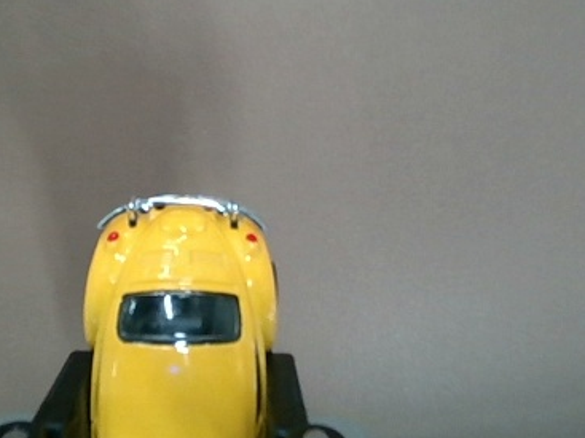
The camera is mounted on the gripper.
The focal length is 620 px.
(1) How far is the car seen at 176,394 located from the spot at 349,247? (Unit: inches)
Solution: 4.7 in
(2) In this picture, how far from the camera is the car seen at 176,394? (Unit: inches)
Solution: 5.2 in
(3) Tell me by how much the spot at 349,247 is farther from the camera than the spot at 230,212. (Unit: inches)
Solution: 3.3 in
